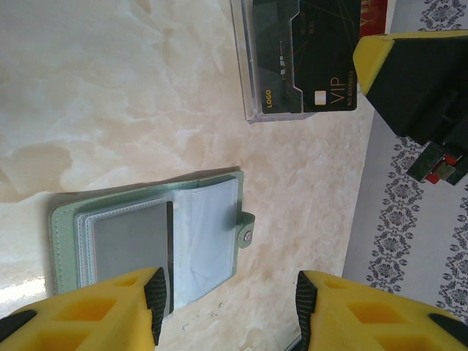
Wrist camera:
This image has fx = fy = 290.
Query: Swinging the camera to the left, is the dark grey card near x=135, y=242 lost from view earlier or later than the middle of the current shot?
[1] earlier [2] later
Result: 2
Query: Seen from the camera, in which direction would pushing the black VIP card near x=322, y=51 sideways never bring it nearer to the dark grey card near x=135, y=242: right or left?
[1] left [2] right
Result: 2
